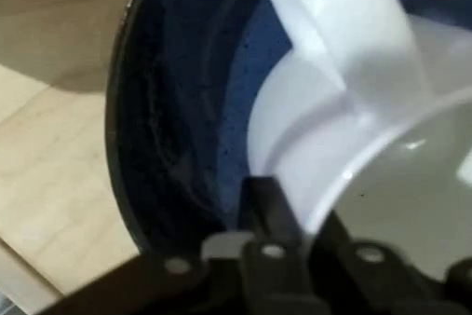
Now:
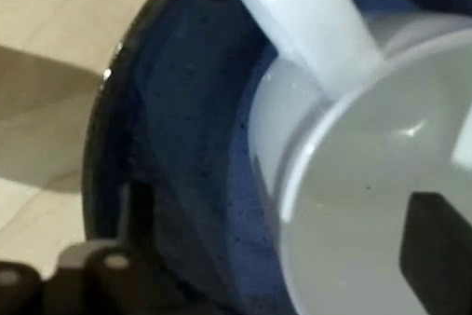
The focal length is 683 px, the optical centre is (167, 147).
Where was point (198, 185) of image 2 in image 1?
[199, 96]
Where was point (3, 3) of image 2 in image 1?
out of view
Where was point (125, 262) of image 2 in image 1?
on the gripper
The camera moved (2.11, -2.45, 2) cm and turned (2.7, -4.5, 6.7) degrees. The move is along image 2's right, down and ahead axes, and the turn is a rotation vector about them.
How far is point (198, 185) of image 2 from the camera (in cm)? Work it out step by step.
Same point in image 1: (199, 96)
Lens distortion: small
Without the rotation = (199, 96) rotated by (-2.7, 4.5, -6.7) degrees = (248, 121)
Disparity in y = 121 - 185 = -64 px
Pixels from centre = 121 - 147 = -26 px
Depth = (focal length · move down - pixels from centre · move ahead) / disparity = (683 · (-2.45) - (-26) · 2) / (-64) = (-1673.35 - (-52)) / (-64) = -1621.35 / (-64) = 25.3 cm
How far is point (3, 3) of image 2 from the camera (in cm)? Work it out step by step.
Same point in image 1: out of view, so can't triangulate
Depth ≈ 24.5 cm
